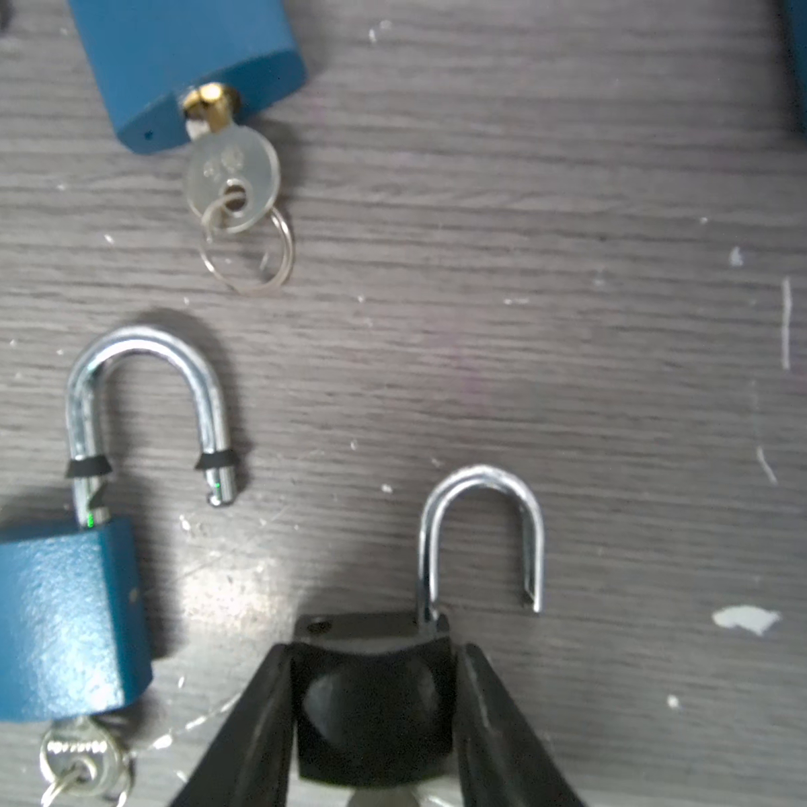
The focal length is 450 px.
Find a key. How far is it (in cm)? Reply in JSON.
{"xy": [81, 752], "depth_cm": 9.7}
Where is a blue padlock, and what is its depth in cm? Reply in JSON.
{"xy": [161, 46], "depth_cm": 7.9}
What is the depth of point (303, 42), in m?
0.091
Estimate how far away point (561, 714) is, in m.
0.098
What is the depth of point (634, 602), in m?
0.095
